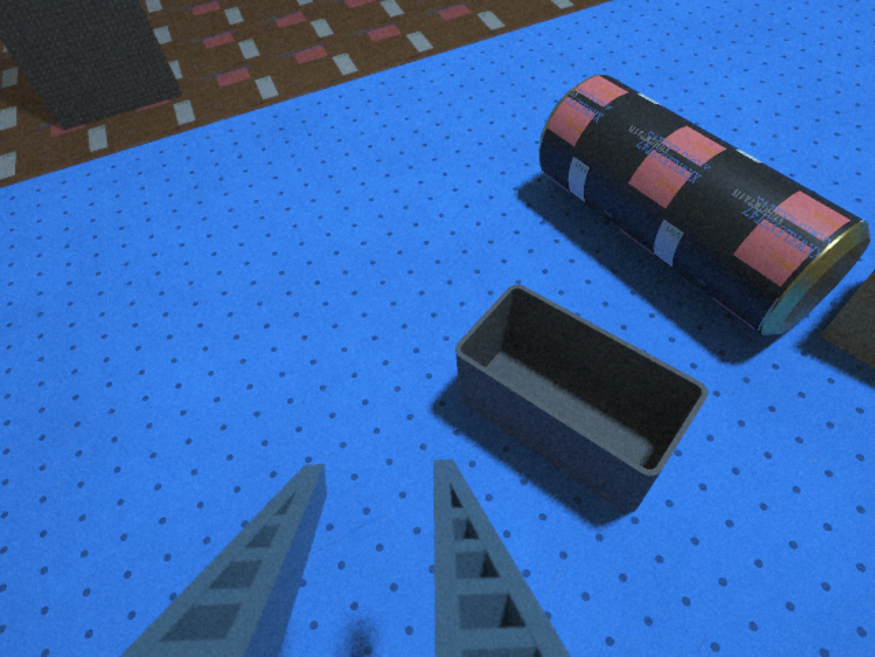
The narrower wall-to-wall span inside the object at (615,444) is 36 mm.
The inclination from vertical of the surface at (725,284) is 1°.
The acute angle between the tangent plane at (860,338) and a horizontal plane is 90°.
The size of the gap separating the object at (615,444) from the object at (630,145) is 46 mm.
